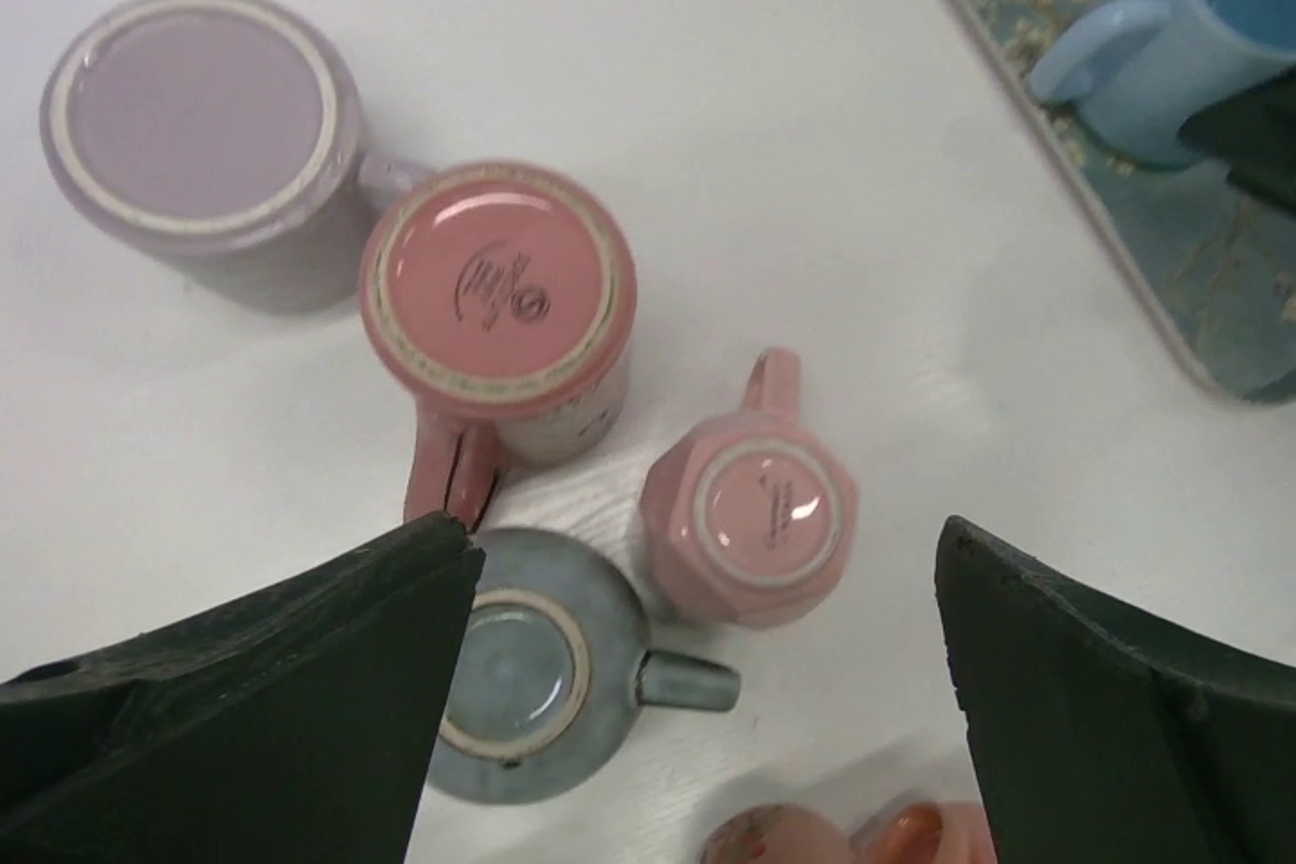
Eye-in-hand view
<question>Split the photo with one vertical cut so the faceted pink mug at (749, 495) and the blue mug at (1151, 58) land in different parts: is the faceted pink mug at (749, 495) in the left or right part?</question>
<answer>Left</answer>
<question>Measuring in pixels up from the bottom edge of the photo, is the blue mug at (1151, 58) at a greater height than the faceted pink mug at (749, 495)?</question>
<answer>Yes</answer>
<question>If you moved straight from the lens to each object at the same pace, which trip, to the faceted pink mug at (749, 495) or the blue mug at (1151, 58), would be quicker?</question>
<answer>The faceted pink mug</answer>
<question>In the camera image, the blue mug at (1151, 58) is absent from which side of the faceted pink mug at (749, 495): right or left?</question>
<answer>Left</answer>
